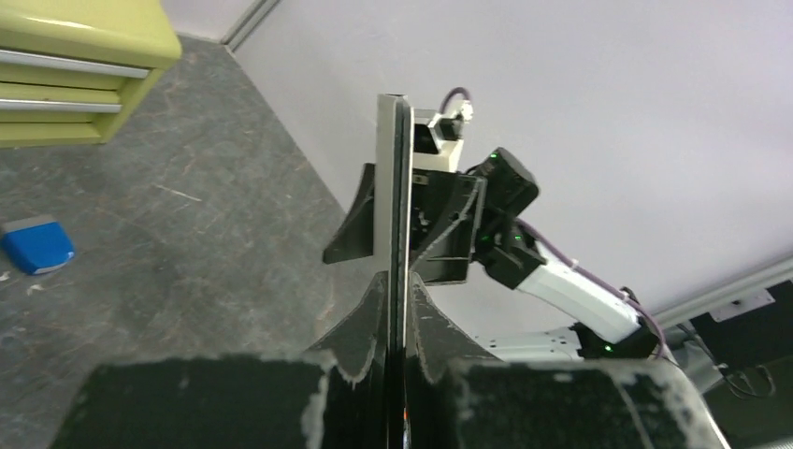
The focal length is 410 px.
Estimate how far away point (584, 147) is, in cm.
77.8
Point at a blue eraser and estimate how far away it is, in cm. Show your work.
Position in the image: (36, 245)
Edge pixels: (29, 218), (43, 273)
Apparent span = √((43 − 29)² + (273 − 218)²) = 57 px
Real span ≈ 5.6 cm
Distance from the camera = focal length × real span ÷ apparent span = 410 × 5.6 ÷ 57 = 40.3 cm
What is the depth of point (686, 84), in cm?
70.2
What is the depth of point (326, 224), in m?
0.83
